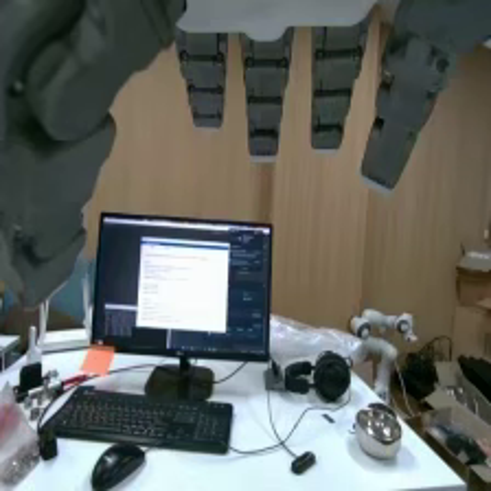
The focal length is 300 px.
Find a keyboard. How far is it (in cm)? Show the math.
Position in the image: (143, 419)
Opposite edges: (55, 412), (232, 426)
Apparent size = √((232 - 55)² + (426 - 412)²) = 178 px
True size ≈ 44.6 cm
Depth = focal length · true size / apparent size = 300 · 44.6 / 178 = 75.2 cm
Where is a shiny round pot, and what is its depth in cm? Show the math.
Position in the image: (378, 432)
Opposite edges: (356, 431), (400, 431)
Apparent size = 400 - 356 = 44 px
True size ≈ 10.6 cm
Depth = focal length · true size / apparent size = 300 · 10.6 / 44 = 72.3 cm
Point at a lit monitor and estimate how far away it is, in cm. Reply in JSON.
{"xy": [183, 288], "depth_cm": 92.6}
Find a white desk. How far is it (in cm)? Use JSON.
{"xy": [257, 465], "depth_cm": 66.1}
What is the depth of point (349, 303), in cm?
256.9
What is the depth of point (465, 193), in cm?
295.9
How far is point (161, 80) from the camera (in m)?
2.481
